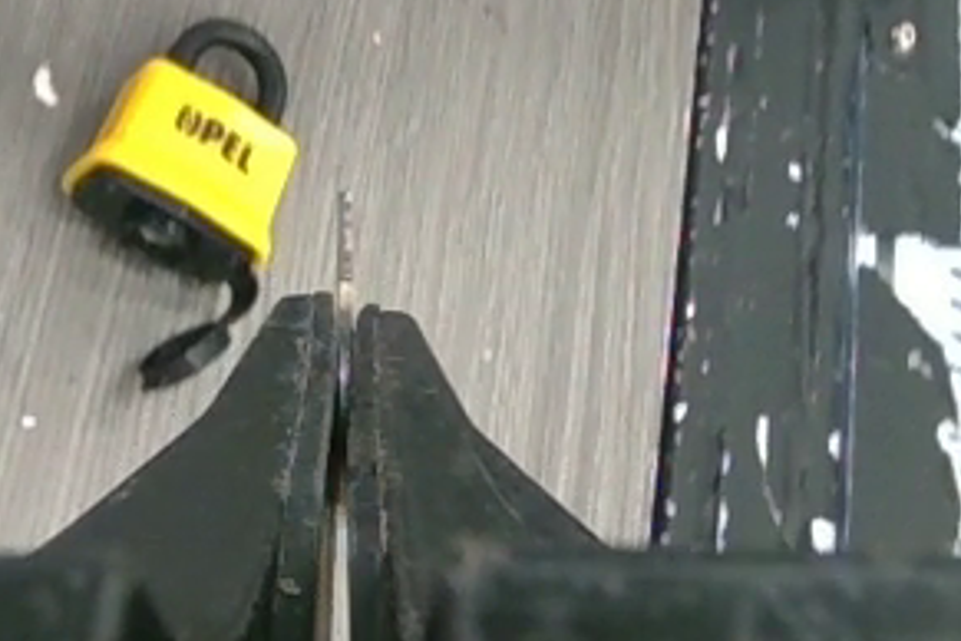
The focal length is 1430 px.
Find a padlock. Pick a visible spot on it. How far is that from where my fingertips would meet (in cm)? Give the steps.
Where the fingertips would meet: at (329, 332), depth ≈ 14.9 cm
Padlock: at (179, 176), depth ≈ 33.2 cm
Ahead = object depth − fingertip depth = 33.2 − 14.9 = 18.3 cm
Right of the fingertips ≈ -3.9 cm
Down from the fingertips ≈ -1.4 cm
Total distance = √(ahead² + right² + down²) = √(18.3² + (-3.9)² + (-1.4)²) = 18.8 cm
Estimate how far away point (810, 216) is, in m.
0.452
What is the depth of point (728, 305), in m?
0.427
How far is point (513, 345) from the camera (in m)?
0.391
